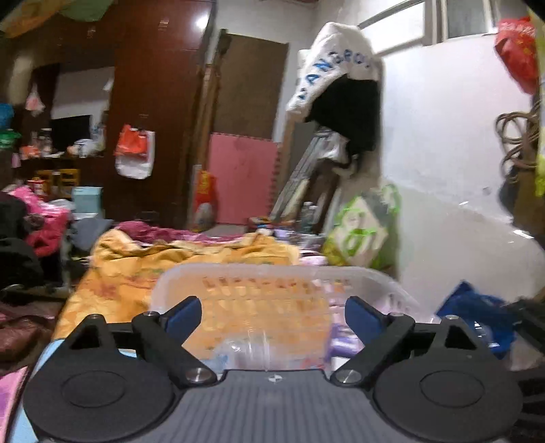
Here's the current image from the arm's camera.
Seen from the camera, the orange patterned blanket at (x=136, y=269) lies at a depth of 84 centimetres.
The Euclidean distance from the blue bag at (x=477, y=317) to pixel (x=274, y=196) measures 227 centimetres.
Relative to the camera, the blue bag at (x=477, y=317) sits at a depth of 53 centimetres.
